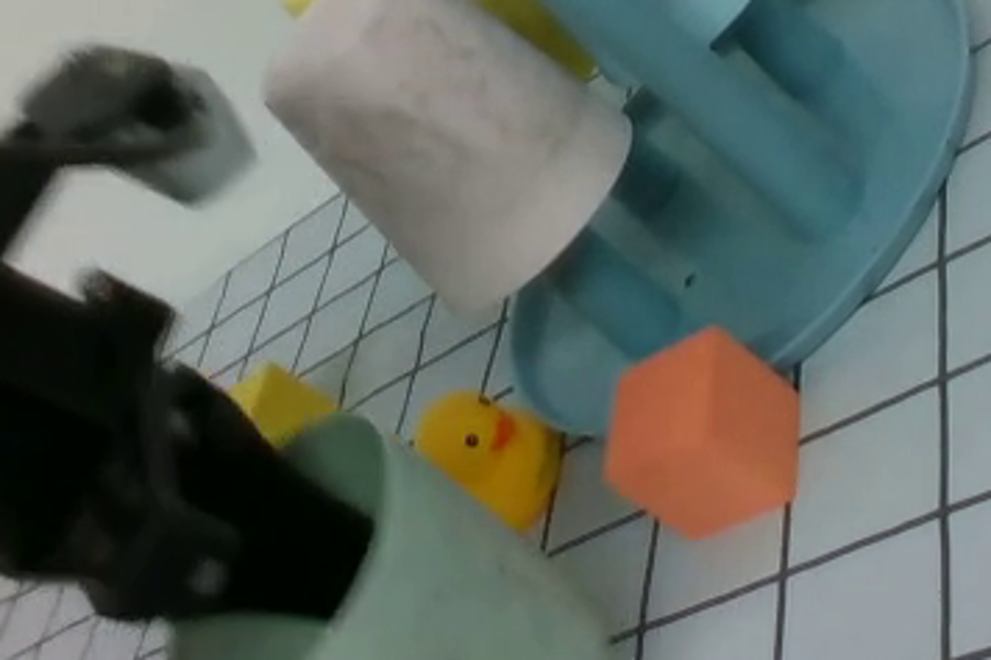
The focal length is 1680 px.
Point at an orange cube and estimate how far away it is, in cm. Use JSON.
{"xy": [705, 435], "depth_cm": 40.4}
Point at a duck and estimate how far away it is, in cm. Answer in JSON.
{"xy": [494, 449], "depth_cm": 48.8}
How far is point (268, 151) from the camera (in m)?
0.791
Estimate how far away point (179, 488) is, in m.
0.351
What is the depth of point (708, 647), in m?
0.413
